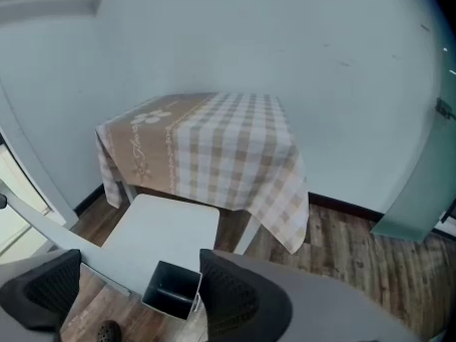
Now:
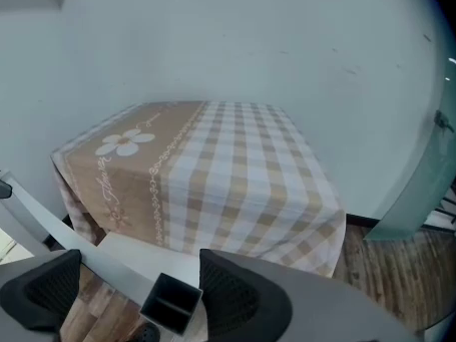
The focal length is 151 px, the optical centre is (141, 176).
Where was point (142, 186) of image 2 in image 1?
[161, 139]
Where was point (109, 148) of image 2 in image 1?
[140, 120]
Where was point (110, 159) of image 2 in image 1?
[141, 125]
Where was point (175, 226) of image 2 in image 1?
[183, 171]
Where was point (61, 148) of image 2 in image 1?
[103, 123]
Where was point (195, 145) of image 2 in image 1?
[198, 117]
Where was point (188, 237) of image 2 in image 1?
[193, 180]
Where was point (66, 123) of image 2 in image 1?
[100, 111]
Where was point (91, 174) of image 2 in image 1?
[126, 137]
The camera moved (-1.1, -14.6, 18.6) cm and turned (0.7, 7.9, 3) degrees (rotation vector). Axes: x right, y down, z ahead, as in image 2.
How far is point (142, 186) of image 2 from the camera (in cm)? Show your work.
Match in image 1: (161, 139)
Lens distortion: small
Without the rotation = (161, 139) rotated by (-0.7, -7.9, -3) degrees = (138, 141)
Disparity in y = 141 - 186 = -45 px
Pixels from centre = 141 - 176 = -35 px
Depth = (focal length * move down - pixels from centre * move ahead) / disparity = (151 * (-14.6) - (-35) * 18.6) / (-45) = (-2204.6 - (-651)) / (-45) = -1553.6 / (-45) = 34.5 cm
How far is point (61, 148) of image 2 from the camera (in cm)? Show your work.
Match in image 1: (103, 123)
Lens distortion: too large to triangulate
Depth: about 51.4 cm
